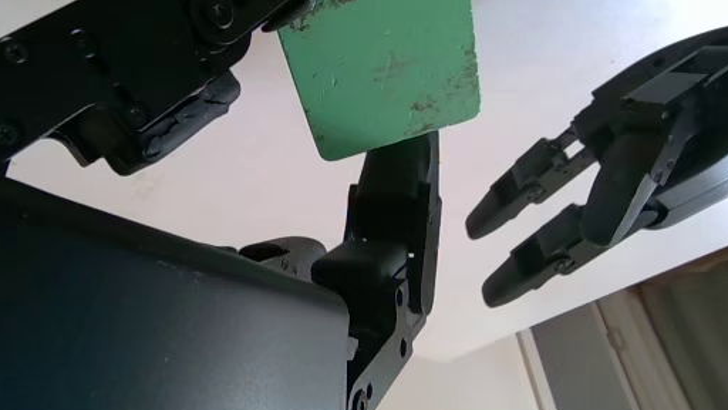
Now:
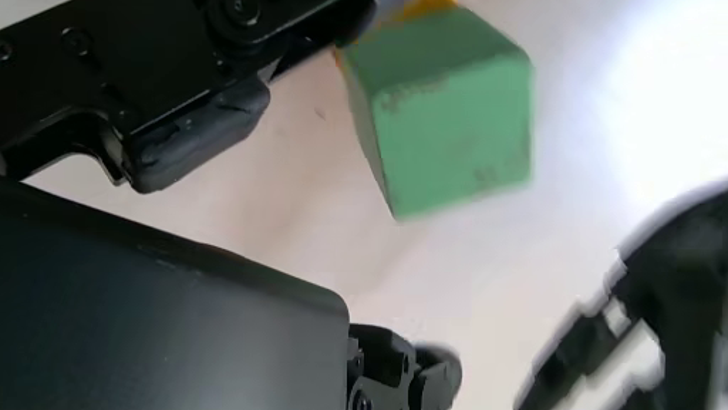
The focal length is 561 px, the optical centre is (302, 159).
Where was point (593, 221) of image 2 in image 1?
[579, 54]
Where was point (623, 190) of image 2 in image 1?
[616, 26]
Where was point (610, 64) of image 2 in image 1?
out of view
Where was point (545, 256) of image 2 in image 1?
[525, 83]
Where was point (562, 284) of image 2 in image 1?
[537, 110]
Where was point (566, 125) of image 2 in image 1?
out of view
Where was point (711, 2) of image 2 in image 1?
out of view
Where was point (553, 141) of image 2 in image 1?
out of view
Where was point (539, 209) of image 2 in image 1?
[528, 36]
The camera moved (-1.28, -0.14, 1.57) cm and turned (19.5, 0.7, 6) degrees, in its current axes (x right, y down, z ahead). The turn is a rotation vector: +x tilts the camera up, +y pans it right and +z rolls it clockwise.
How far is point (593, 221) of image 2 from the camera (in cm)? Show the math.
In image 1: (579, 54)
Lens distortion: small
Without the rotation = (579, 54) rotated by (-19.5, -0.7, -6) degrees = (565, 219)
Parallax in x = 565 − 593 = -28 px
Pixels from centre = 565 − 302 = 263 px
Depth = (focal length × move right − pixels from centre × move ahead) / parallax = (561 × (-1.28) − 263 × 1.57) / (-28) = (-718.08 − 412.91) / (-28) = -1130.99 / (-28) = 40.4 cm
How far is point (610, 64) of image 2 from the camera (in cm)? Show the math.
In image 1: out of view, so can't triangulate
Estimated depth ≈ 32.7 cm
